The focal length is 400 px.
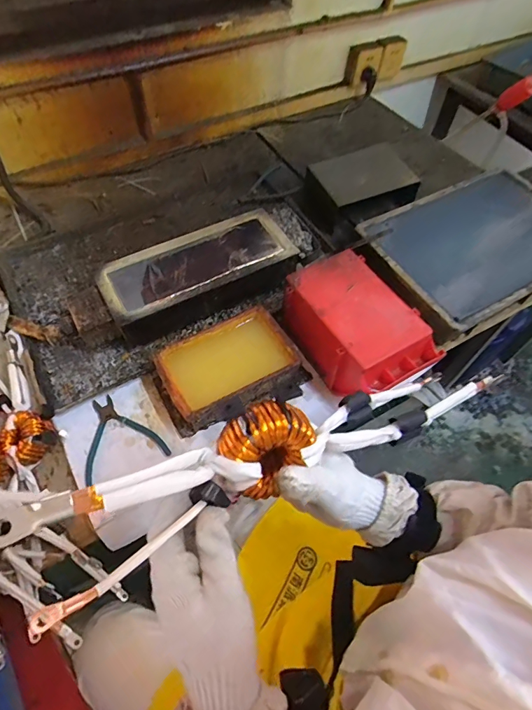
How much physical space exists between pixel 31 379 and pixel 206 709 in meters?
0.563

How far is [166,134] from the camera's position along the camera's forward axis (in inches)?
41.21

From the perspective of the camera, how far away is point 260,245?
734mm

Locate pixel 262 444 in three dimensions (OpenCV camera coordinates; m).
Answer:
(-0.002, 0.066, 0.294)

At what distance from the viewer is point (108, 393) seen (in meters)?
0.653

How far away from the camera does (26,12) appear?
0.760 meters

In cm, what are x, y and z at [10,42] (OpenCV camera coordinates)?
(-49.8, -60.9, 77.7)

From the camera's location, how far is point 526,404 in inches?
66.51

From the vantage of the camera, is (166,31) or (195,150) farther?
(195,150)

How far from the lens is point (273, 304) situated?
777 mm

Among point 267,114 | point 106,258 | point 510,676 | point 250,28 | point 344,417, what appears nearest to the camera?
point 510,676

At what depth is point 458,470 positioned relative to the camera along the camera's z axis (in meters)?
1.471

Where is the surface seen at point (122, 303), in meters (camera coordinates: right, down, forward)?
(-0.234, -0.084, 0.653)

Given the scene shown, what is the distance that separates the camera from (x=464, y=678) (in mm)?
214

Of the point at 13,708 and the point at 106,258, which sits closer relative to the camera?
the point at 13,708

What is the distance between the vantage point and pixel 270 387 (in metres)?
0.644

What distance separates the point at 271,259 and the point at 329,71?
2.645ft

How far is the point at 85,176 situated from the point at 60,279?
0.348 m

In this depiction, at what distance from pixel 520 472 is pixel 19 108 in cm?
188.3

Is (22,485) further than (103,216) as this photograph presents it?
No

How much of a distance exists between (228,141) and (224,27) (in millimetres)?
239

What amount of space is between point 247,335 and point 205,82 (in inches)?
29.33

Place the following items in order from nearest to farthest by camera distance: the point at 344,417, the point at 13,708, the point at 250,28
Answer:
the point at 344,417 < the point at 13,708 < the point at 250,28
